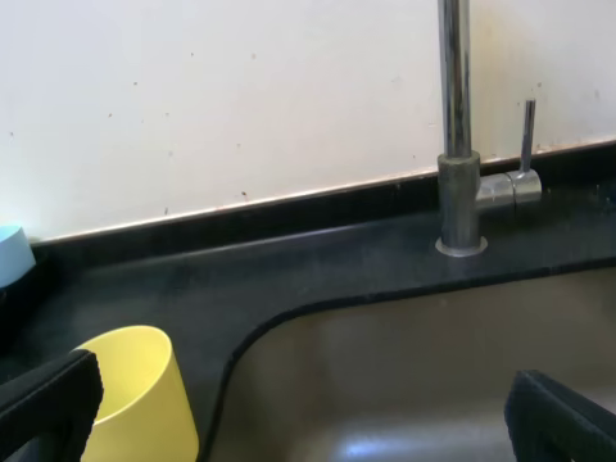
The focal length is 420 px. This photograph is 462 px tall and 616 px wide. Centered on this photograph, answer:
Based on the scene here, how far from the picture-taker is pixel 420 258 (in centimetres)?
41.9

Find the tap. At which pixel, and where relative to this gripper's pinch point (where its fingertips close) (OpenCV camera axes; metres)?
(452, 128), offset (0.126, -0.124, 0.271)

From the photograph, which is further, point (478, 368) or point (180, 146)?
point (180, 146)

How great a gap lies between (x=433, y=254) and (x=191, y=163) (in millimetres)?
292

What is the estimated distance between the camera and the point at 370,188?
0.491 metres

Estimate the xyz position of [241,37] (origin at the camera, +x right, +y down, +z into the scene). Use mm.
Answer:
(-69, -202, 440)

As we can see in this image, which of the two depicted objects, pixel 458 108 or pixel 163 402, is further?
pixel 458 108

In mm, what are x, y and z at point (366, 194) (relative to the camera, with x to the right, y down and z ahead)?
(68, -43, 493)

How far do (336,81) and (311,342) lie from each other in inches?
10.79

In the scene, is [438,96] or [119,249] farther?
[119,249]

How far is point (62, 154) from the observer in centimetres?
49.7

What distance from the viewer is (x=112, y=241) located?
1.737 feet

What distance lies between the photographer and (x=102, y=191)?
51.6 centimetres

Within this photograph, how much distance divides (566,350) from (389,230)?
0.208 meters

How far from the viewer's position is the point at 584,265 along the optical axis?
364mm

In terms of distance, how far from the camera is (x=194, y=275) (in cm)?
47.2

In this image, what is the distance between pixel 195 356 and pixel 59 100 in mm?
336

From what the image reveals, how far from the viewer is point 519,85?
45.3 cm
